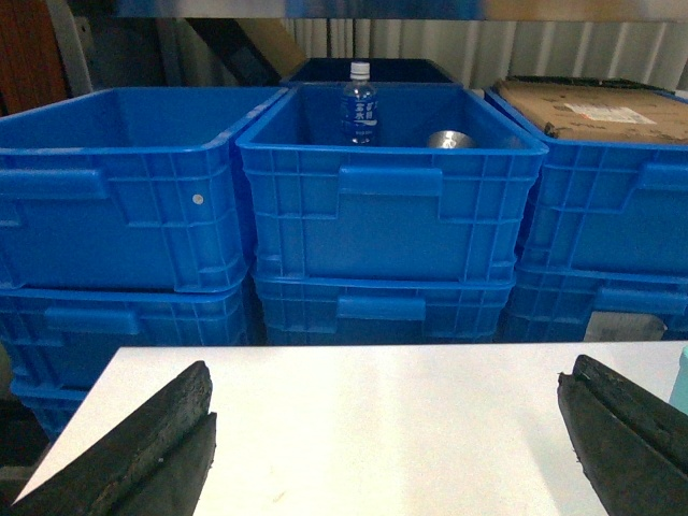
- Under 200 inches from the camera, the point at (x=377, y=49)? Answer yes or no.
- Yes
- Camera-to-point at (x=291, y=195) range? (in inches)
- I'd say 17.8 inches.
- Tell me the distance between the camera and the point at (x=66, y=244). (in inches)
- Roughly 17.6 inches.
- Is the point at (x=455, y=274) more in the foreground than the point at (x=490, y=138)? Answer yes or no.
- Yes
